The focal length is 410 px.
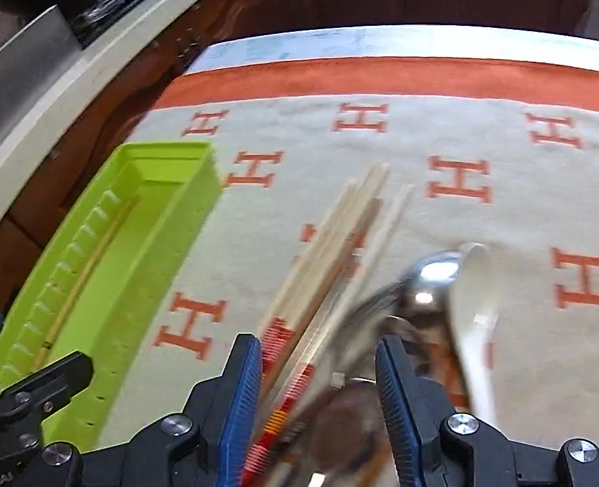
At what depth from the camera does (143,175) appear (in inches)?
14.95

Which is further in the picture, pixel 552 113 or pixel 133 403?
pixel 552 113

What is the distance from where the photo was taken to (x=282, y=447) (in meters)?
0.205

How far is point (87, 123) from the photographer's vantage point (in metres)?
0.450

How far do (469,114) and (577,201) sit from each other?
0.418 ft

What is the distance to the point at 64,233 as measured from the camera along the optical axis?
31.2cm

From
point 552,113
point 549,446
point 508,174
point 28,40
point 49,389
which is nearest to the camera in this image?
point 49,389

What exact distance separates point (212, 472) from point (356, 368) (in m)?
0.163

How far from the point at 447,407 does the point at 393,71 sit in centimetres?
38.1

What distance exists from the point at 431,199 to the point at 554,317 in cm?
12.1

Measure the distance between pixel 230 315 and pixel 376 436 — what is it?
5.01 inches

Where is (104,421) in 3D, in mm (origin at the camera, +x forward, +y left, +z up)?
(242, 138, -124)

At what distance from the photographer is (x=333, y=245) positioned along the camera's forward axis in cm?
28.0

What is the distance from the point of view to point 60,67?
16.88 inches

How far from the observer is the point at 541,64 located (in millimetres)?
345

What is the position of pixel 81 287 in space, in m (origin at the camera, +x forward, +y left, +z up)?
(0.321, 0.194, -0.038)

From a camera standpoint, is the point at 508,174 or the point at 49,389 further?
the point at 508,174

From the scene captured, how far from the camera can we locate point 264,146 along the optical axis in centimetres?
36.9

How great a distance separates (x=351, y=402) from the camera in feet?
0.629

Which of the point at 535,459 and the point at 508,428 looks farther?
the point at 508,428

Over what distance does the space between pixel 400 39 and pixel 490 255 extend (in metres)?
0.321

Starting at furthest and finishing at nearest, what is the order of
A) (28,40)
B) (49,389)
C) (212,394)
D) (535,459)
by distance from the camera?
(28,40) > (49,389) > (212,394) > (535,459)

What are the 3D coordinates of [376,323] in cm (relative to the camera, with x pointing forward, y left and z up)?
(23.7, -4.6, -4.8)
